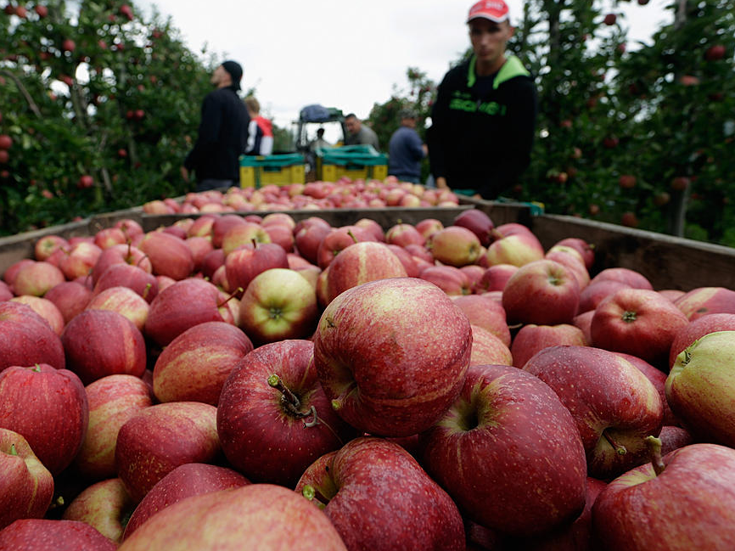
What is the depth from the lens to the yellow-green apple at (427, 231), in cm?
77.8
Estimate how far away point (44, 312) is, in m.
0.473
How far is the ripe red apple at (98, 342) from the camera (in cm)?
37.3
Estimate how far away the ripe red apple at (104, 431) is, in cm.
32.2
